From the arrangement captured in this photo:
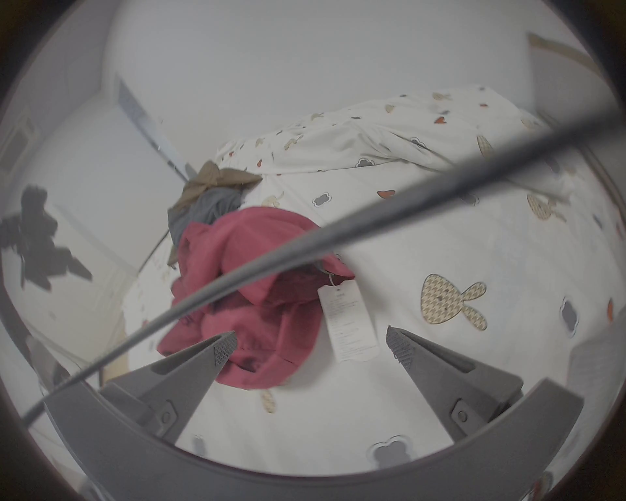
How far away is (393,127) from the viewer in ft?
1.050

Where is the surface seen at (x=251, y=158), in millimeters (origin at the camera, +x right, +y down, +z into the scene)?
(-331, -500, 822)

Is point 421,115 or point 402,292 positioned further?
point 421,115

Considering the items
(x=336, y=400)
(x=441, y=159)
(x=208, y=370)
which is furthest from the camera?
(x=441, y=159)

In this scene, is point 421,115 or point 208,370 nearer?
point 208,370

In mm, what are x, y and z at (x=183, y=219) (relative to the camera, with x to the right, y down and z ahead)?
(-461, -113, 507)

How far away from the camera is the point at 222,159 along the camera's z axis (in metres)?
1.052

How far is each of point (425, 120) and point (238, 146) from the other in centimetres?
108.3

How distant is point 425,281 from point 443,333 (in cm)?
6.4

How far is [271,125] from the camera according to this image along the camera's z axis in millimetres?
948

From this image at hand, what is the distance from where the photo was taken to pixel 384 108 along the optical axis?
464mm

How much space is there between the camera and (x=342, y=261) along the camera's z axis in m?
0.247

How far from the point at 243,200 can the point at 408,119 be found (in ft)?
1.978

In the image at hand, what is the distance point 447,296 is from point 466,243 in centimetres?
8.3

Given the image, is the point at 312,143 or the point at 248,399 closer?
the point at 248,399

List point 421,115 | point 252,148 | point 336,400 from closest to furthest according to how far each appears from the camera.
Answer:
point 336,400 → point 421,115 → point 252,148

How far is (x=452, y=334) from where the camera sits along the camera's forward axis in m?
0.133

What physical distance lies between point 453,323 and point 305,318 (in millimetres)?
165

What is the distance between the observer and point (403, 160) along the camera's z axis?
33.3cm

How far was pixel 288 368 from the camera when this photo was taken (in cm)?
14.4

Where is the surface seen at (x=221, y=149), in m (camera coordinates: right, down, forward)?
(-0.695, -0.767, 1.076)

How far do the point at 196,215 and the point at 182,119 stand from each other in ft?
5.248

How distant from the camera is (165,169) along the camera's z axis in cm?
221.9
